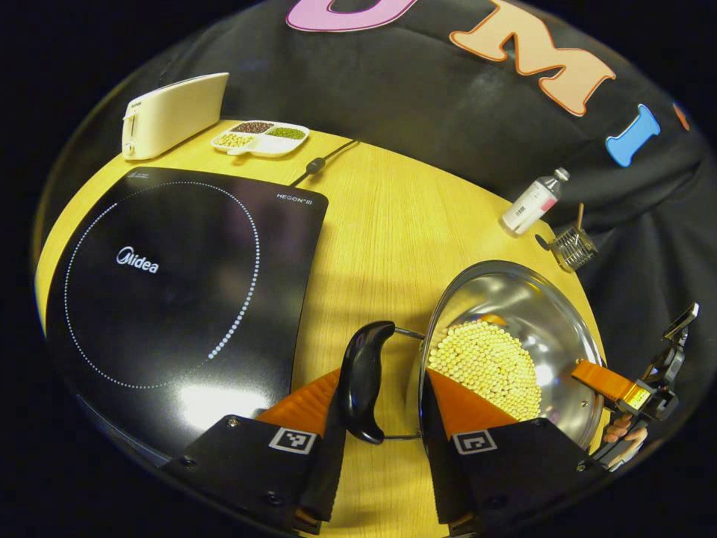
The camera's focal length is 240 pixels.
The camera sees the surface at (393, 353) at a depth of 7.7 inches.
Seen from the camera, of the surface at (216, 417) and the surface at (224, 240) the further one is the surface at (224, 240).
The surface at (224, 240) lies at a distance from the surface at (393, 353) of about 6.9 inches.
The estimated depth of the surface at (475, 175) from the camera is 19.0 inches.
Out of the surface at (505, 335) and the surface at (439, 208), closest to the camera is the surface at (505, 335).
The estimated depth of the surface at (503, 291) from the camera is 8.2 inches.
